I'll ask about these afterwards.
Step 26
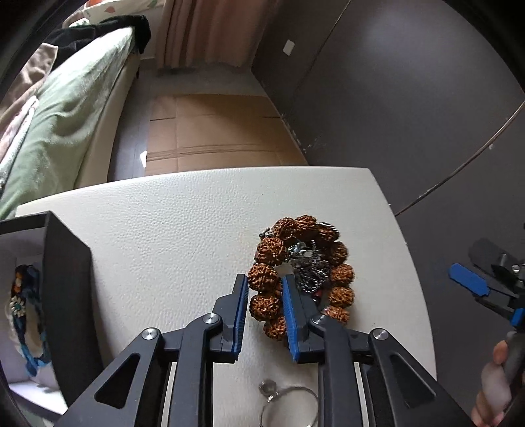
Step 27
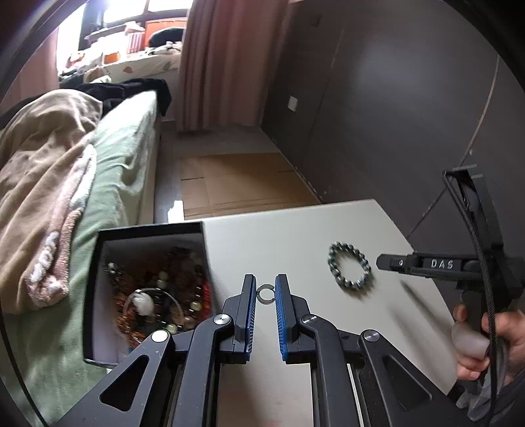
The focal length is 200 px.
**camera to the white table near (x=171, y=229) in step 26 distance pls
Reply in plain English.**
It's roughly 0.139 m from the lens.

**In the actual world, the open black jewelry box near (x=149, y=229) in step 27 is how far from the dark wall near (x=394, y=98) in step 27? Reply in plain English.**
Roughly 0.830 m.

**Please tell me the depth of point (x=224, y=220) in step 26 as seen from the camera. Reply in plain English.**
0.156 m.

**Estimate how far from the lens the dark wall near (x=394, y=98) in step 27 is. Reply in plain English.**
The camera is 0.511 m from the dark wall near (x=394, y=98) in step 27.

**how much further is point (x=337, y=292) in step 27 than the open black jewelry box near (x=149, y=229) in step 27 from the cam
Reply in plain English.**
Estimated 0.056 m.

